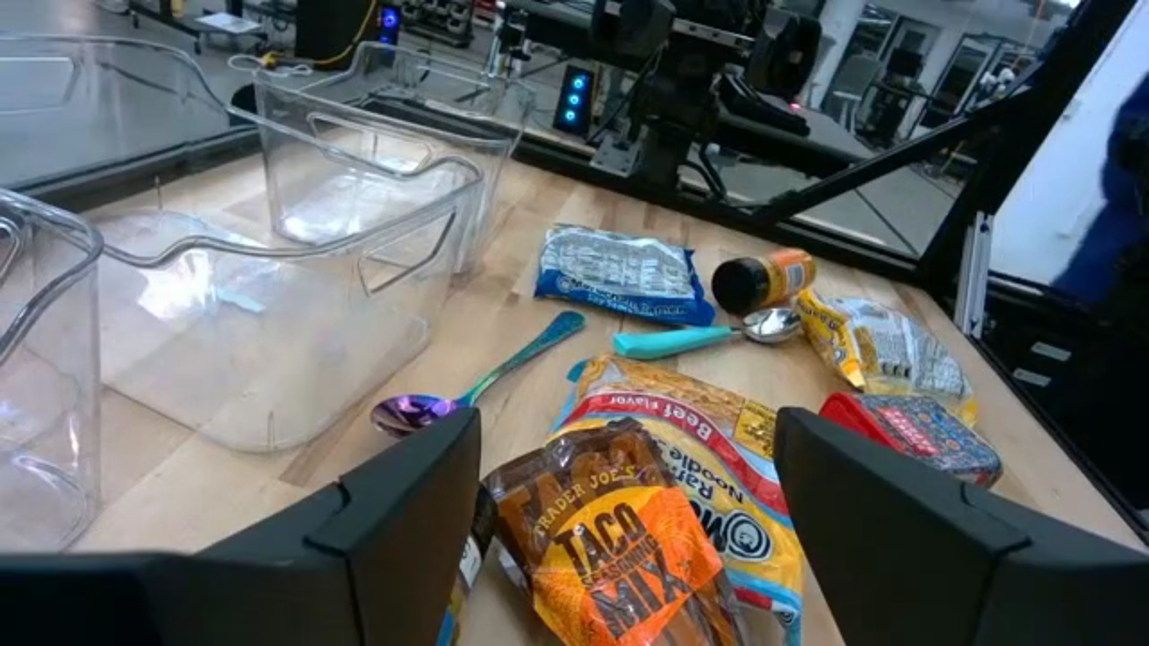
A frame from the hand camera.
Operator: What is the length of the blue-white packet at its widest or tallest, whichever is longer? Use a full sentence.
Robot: The object referred to as the blue-white packet is roughly 0.130 metres long.
